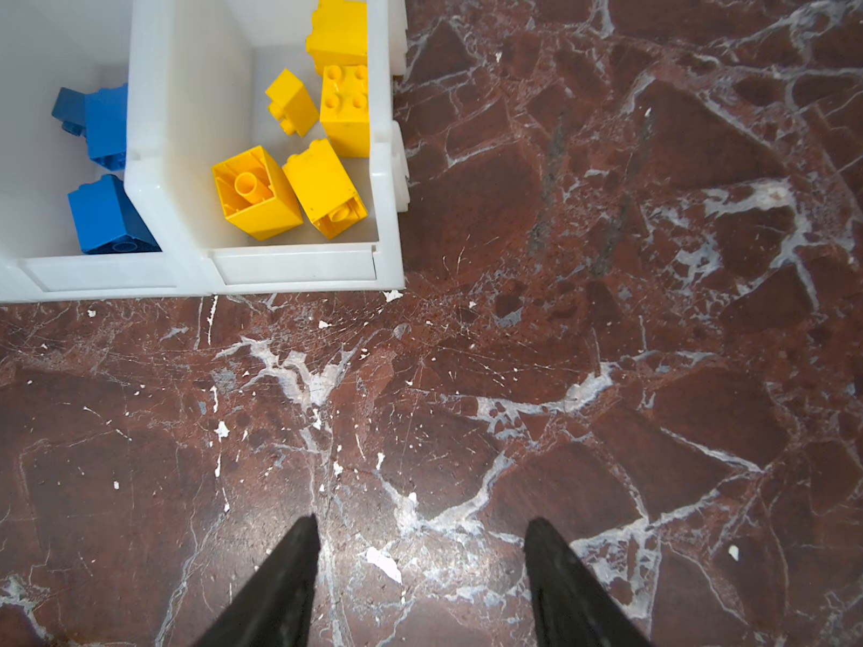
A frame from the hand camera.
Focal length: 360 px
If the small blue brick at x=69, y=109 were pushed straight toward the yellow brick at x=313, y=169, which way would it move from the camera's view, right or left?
right
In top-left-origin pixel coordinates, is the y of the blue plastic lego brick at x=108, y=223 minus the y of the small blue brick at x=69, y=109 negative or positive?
positive
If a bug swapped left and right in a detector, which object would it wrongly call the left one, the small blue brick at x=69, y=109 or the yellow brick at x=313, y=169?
the yellow brick
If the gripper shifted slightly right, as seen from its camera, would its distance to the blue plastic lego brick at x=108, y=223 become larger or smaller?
larger
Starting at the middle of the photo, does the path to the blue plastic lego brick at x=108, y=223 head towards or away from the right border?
away from
